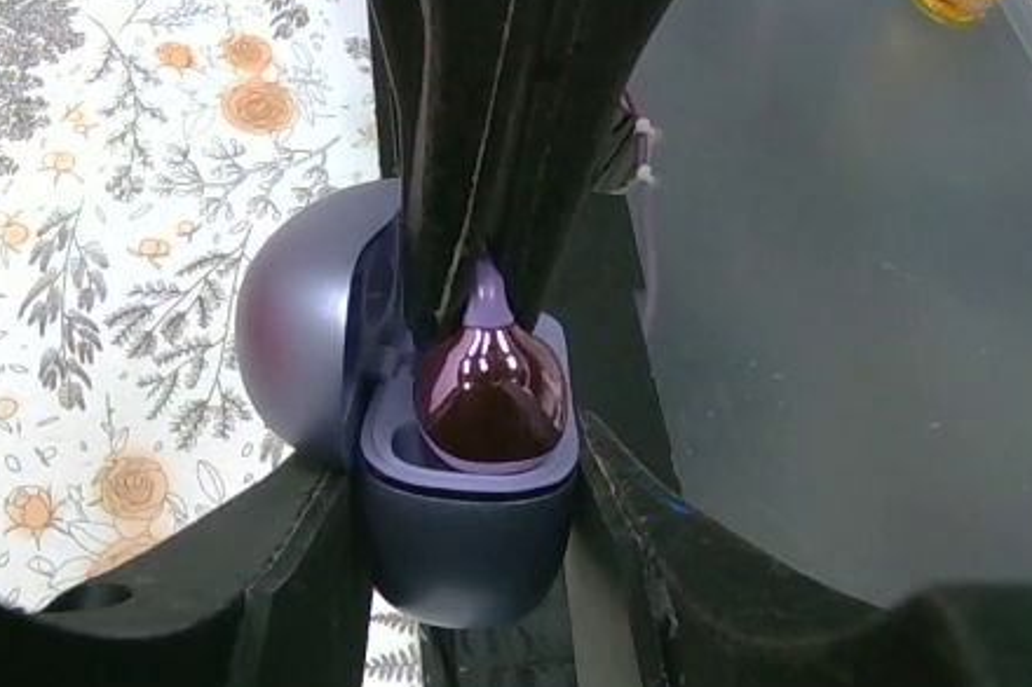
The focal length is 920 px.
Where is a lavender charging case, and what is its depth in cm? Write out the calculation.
Position in the image: (467, 547)
Endpoints: (287, 224), (541, 596)
Size in pixels = sqrt((541 - 287)**2 + (596 - 224)**2) = 450 px
Physical size ~ 5.5 cm
Distance = focal length * physical size / size in pixels = 920 * 5.5 / 450 = 11.2 cm
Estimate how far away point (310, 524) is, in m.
0.095
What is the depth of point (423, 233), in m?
0.101
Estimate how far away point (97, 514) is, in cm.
37.0
